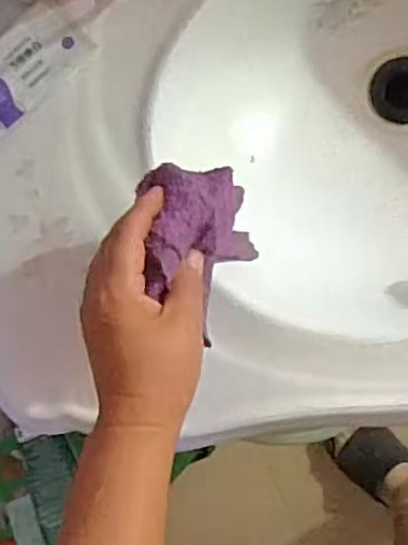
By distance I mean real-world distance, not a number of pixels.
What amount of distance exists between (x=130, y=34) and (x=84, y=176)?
10.9 centimetres

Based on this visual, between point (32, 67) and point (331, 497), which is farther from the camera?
point (331, 497)

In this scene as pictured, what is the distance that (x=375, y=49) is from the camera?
610 mm

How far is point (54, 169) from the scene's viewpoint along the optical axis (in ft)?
1.744

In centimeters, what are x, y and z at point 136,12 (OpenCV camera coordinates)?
(-4.9, -18.9, 50.9)

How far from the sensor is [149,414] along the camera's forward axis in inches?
15.06

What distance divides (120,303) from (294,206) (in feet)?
0.771

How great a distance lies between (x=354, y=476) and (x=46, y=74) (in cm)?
90.6

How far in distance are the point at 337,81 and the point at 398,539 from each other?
70.2cm

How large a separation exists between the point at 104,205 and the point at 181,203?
12.8cm

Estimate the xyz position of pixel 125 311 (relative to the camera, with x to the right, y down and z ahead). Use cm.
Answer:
(-4.3, 2.1, 38.8)

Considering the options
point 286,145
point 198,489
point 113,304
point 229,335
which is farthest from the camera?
point 198,489

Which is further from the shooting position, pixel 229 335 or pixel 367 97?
pixel 367 97

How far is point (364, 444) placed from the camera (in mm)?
1166

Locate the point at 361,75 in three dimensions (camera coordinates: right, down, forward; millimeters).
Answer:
(142, -178, 620)

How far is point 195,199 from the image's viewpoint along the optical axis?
0.418 meters

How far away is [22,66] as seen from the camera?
0.522 meters

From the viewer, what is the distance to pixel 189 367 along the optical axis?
402 millimetres

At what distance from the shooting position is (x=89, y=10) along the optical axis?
0.517m

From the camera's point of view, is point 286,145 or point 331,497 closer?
point 286,145

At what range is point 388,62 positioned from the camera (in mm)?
612

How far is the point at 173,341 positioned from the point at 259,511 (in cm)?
90.7

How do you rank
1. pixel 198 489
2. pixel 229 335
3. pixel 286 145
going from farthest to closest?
pixel 198 489, pixel 286 145, pixel 229 335
